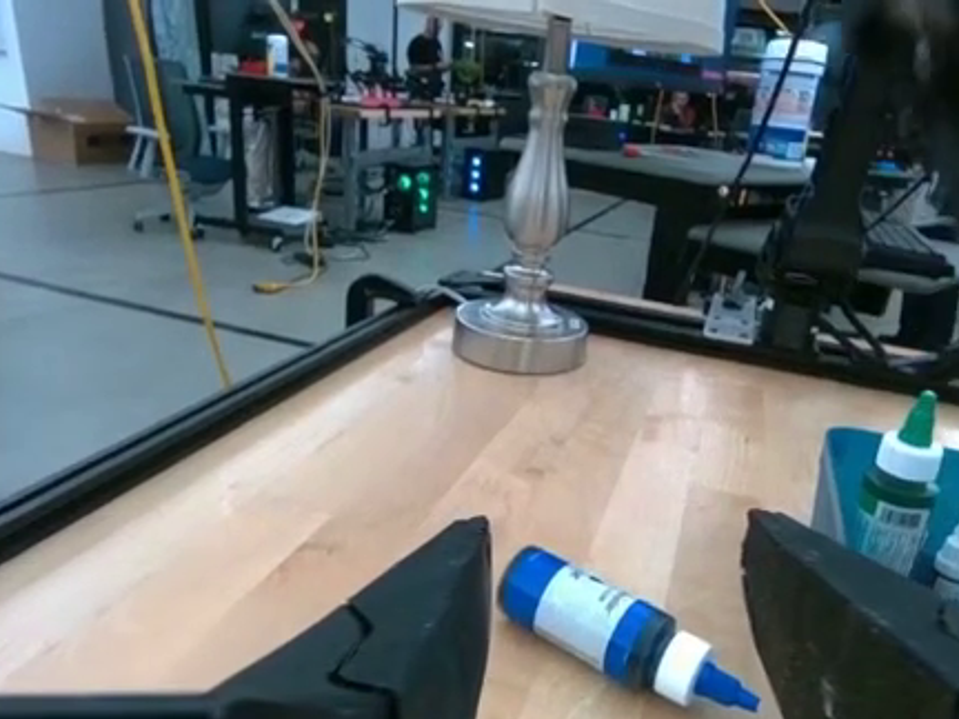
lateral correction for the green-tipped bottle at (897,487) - right
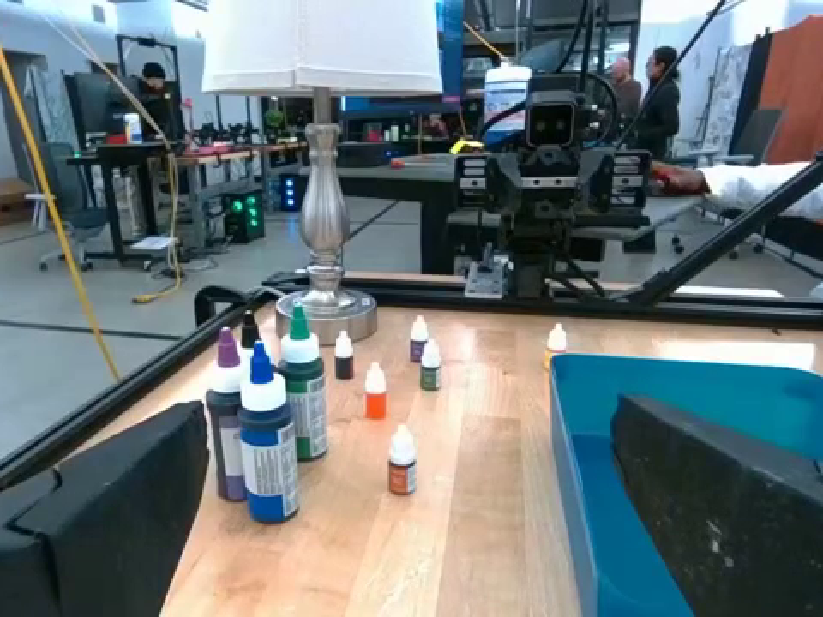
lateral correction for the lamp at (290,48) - left
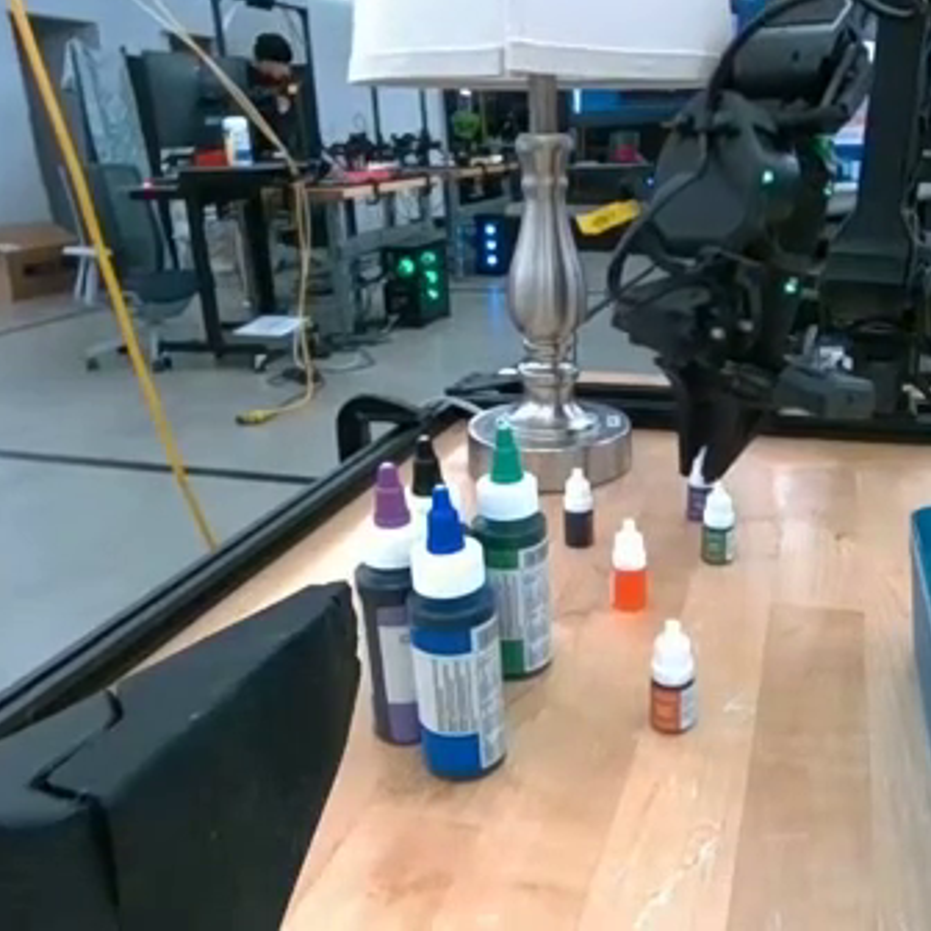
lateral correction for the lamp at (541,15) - left
